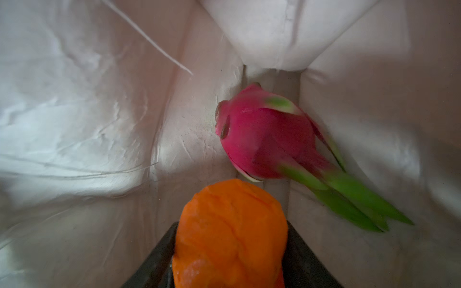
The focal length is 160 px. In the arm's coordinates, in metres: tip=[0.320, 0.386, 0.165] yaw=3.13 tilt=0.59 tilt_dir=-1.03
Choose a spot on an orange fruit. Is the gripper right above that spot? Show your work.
Orange fruit: at (229, 237)
Going straight down, the gripper lands at: (226, 232)
Error right in the picture ≈ 0.010 m
Error up in the picture ≈ 0.010 m (as if seen from straight overhead; perspective puts the point's pixel below the landing spot)
Picture right, in the arm's axes = (cos(yaw), sin(yaw)) = (cos(3.13), sin(3.13)) = (-1.000, 0.012)
Picture up, in the arm's axes = (-sin(yaw), cos(yaw)) = (-0.012, -1.000)
Move = error right · picture right + error up · picture up = 0.010 · (-1.000, 0.012) + 0.010 · (-0.012, -1.000) = (-0.010, -0.010) m
Goal = tip + move = (0.320, 0.386) + (-0.010, -0.010) = (0.310, 0.376) m
Distance to move = √((-0.010)² + (-0.010)²) = 0.014 m
Lined up (within 0.02 m)? 0.014 < 0.02, so yes
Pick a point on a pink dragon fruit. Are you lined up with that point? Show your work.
Pink dragon fruit: at (266, 139)
Going straight down, the gripper lands at: (226, 232)
Error right in the picture ≈ 0.019 m
Error up in the picture ≈ 0.051 m
Picture right, in the arm's axes = (cos(yaw), sin(yaw)) = (cos(3.13), sin(3.13)) = (-1.000, 0.012)
Picture up, in the arm's axes = (-sin(yaw), cos(yaw)) = (-0.012, -1.000)
Move = error right · picture right + error up · picture up = 0.019 · (-1.000, 0.012) + 0.051 · (-0.012, -1.000) = (-0.020, -0.051) m
Goal = tip + move = (0.320, 0.386) + (-0.020, -0.051) = (0.300, 0.335) m
Distance to move = √((-0.020)² + (-0.051)²) = 0.055 m
Lined up (within 0.02 m)? 0.055 ≥ 0.02, so no
